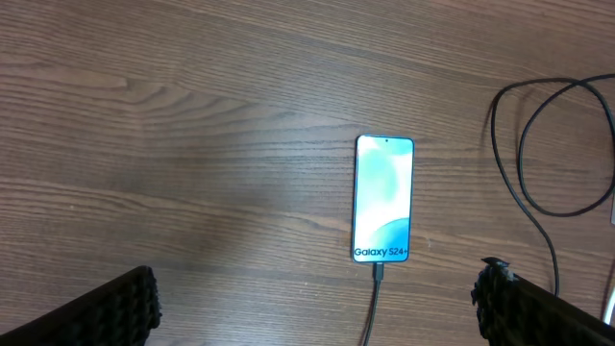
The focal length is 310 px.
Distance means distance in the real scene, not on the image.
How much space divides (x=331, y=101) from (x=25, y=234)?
0.360 m

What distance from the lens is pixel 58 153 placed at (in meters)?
0.325

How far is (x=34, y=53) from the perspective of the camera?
318mm

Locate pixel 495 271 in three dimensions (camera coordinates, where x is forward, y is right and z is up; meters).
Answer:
(0.089, 0.054, -0.028)

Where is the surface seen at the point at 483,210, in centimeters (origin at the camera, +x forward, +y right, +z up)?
(42.6, 24.1, -5.0)

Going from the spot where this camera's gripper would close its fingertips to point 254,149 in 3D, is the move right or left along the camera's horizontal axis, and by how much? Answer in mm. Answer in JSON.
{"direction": "left", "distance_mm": 62}

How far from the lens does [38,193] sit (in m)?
0.323

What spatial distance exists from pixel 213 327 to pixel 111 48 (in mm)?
330

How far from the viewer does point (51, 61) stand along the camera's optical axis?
321 mm

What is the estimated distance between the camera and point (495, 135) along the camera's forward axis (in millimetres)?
416

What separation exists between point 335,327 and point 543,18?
1.666 feet

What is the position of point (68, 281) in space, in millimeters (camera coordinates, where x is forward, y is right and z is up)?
(331, -256, -115)

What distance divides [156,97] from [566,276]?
0.609m

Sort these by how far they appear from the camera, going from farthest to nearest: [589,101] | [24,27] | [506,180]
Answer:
[589,101] > [506,180] > [24,27]

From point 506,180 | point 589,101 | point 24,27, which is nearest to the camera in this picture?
point 24,27

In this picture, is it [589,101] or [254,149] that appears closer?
[254,149]

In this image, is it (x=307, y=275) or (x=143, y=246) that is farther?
(x=307, y=275)

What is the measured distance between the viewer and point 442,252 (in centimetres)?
41.6

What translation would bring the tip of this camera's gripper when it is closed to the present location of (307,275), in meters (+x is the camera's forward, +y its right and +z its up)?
(0.286, -0.001, -0.090)

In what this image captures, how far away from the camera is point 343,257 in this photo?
0.390 metres

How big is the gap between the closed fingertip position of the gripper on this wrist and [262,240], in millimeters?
283

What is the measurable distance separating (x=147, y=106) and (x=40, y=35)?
123 mm

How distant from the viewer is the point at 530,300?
75mm

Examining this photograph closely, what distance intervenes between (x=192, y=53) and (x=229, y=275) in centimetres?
25.6

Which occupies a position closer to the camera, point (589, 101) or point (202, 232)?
point (202, 232)

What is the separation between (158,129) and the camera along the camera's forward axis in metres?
0.343

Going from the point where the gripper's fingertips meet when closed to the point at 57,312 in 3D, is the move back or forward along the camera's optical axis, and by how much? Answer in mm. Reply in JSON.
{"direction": "back", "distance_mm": 33}
